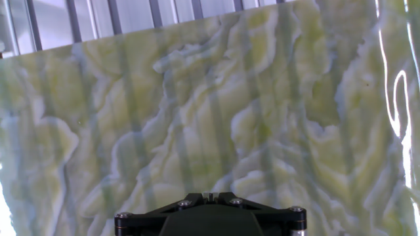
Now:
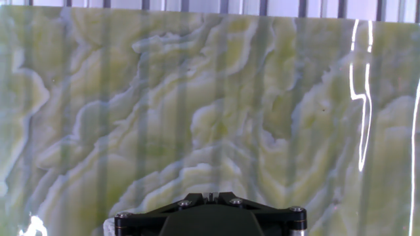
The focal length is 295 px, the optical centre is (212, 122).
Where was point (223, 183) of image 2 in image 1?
[280, 187]
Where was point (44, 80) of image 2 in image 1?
[70, 124]
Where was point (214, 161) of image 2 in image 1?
[265, 166]
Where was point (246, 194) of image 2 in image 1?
[306, 192]
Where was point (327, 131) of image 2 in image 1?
[376, 106]
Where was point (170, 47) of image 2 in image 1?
[193, 58]
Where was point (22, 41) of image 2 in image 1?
[38, 89]
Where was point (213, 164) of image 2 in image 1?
[264, 169]
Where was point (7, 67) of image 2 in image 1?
[28, 119]
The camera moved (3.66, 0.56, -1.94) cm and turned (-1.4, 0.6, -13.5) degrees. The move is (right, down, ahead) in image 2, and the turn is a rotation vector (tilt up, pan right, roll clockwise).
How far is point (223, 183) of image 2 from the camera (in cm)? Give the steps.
In image 1: (280, 187)
Lens distortion: small
Corrected for the turn = (280, 187) rotated by (1.4, -0.6, 13.5) degrees = (260, 193)
Disparity in x = 260 - 223 = 37 px
Pixels from centre = 260 - 212 = 48 px
Depth = (focal length * move right - pixels from centre * move ahead) / disparity = (295 * 3.66 - 48 * (-1.94)) / 37 = (1079.7 - (-93.12)) / 37 = 1172.82 / 37 = 31.7 cm
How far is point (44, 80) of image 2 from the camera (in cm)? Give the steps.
In image 1: (70, 124)
Lens distortion: small
Corrected for the turn = (70, 124) rotated by (1.4, -0.6, 13.5) degrees = (70, 83)
Disparity in x = 70 - 44 = 26 px
Pixels from centre = 70 - 212 = -142 px
Depth = (focal length * move right - pixels from centre * move ahead) / disparity = (295 * 3.66 - (-142) * (-1.94)) / 26 = (1079.7 - 275.48) / 26 = 804.22 / 26 = 30.9 cm
